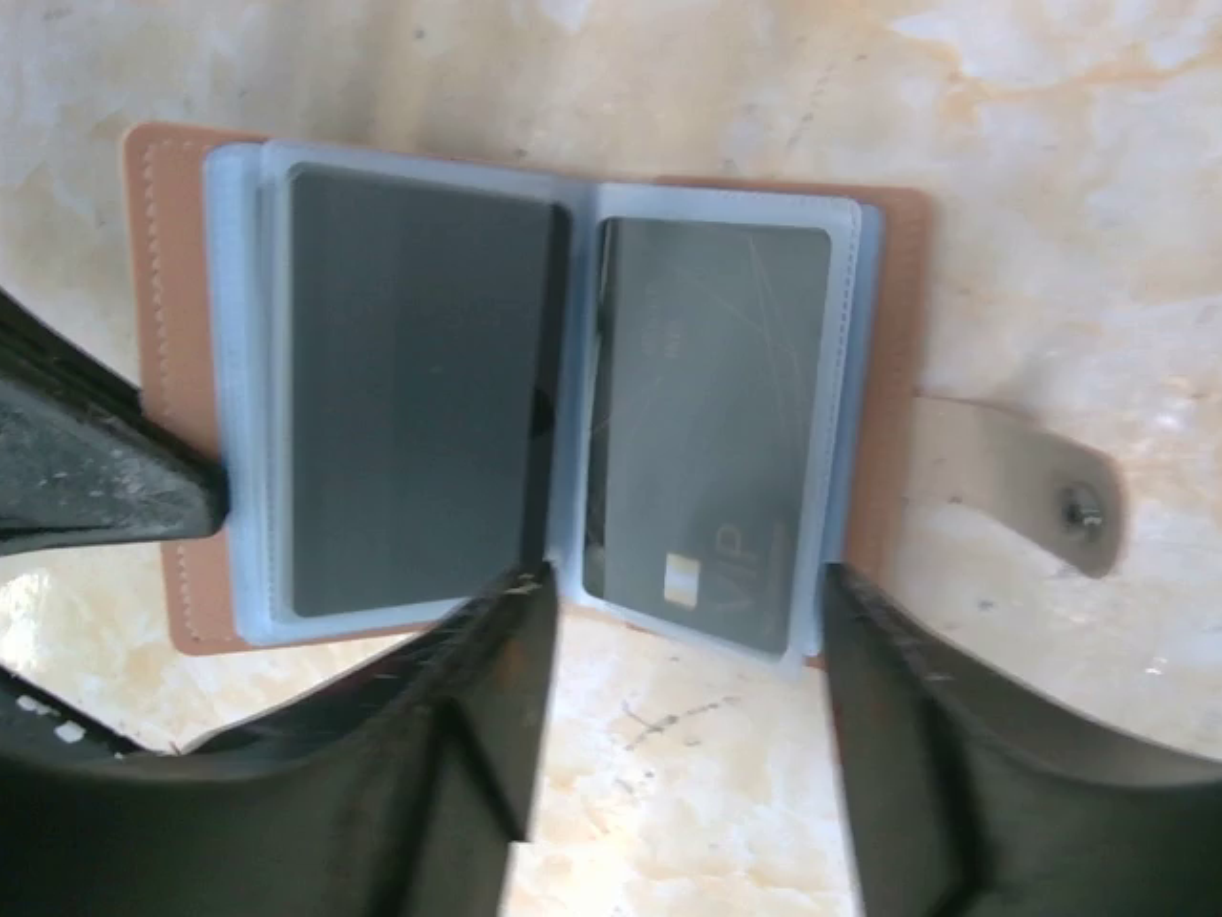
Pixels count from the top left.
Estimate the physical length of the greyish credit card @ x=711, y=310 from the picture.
approx. 8.7 centimetres
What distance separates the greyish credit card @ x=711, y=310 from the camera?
approx. 16.6 centimetres
